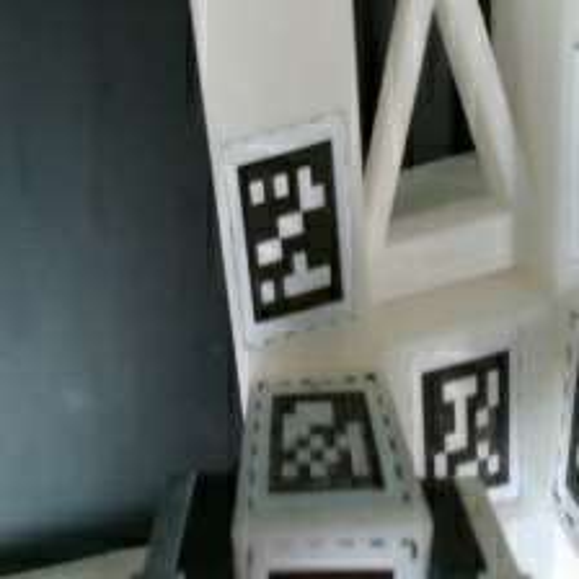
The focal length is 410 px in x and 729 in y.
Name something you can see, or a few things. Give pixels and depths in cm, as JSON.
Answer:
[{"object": "larger tagged chair panel", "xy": [290, 228], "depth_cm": 8.7}]

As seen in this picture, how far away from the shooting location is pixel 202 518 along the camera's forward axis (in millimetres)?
70

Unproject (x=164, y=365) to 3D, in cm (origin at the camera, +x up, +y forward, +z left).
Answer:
(-2.2, 19.8, 6.3)

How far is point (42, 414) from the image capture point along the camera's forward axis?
20.1 centimetres

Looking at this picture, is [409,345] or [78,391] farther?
[78,391]

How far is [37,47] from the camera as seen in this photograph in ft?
0.561

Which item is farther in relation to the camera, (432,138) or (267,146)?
(432,138)

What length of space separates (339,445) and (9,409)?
0.197 m

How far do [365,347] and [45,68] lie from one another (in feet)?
0.515

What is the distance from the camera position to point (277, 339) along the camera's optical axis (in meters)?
0.091

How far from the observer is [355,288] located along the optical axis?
90 mm

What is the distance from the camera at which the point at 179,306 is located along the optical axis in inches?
7.59

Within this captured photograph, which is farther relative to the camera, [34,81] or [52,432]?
[52,432]

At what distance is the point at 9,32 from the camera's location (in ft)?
0.556

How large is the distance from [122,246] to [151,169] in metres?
0.025

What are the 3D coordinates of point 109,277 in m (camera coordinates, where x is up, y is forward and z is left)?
(0.002, 0.190, 0.085)

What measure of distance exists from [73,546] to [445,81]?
8.83 inches

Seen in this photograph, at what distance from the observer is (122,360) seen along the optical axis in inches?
7.75
